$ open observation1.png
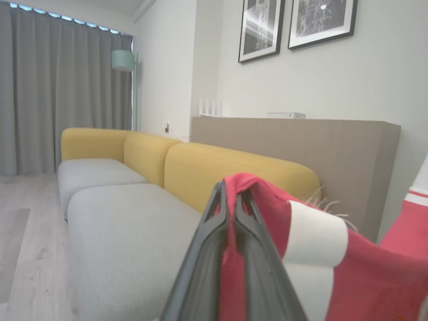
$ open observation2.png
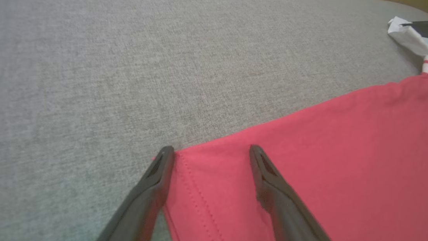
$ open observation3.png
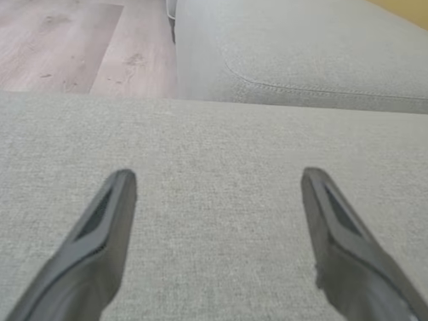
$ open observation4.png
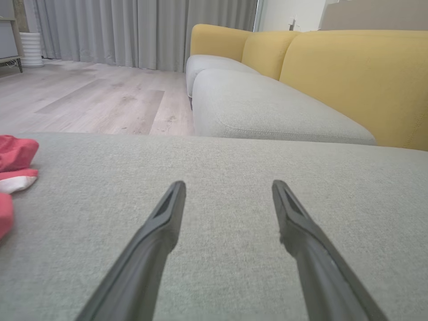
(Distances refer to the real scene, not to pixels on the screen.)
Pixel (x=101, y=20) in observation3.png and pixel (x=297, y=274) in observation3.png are 192 centimeters apart.
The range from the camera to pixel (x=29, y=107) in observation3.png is 34 centimeters.
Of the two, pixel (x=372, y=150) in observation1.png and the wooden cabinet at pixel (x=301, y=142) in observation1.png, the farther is the wooden cabinet at pixel (x=301, y=142) in observation1.png.
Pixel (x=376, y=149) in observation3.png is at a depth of 33 centimeters.
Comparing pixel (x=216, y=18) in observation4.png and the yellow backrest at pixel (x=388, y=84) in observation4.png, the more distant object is pixel (x=216, y=18) in observation4.png.
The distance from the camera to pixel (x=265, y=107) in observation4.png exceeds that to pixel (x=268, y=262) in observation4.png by 53 centimeters.
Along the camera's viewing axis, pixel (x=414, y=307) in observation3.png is 7 centimeters out.
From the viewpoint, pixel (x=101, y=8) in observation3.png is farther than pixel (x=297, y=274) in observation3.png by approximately 189 centimeters.
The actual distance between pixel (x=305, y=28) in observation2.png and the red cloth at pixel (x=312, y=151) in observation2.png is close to 13 centimeters.
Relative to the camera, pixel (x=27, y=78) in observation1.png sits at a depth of 278 centimeters.
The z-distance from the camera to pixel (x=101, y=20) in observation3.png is 190 centimeters.
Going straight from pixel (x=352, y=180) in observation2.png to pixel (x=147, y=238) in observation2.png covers 12 centimeters.
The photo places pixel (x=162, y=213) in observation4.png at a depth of 9 centimeters.
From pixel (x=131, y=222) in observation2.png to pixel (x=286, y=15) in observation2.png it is 21 centimeters.
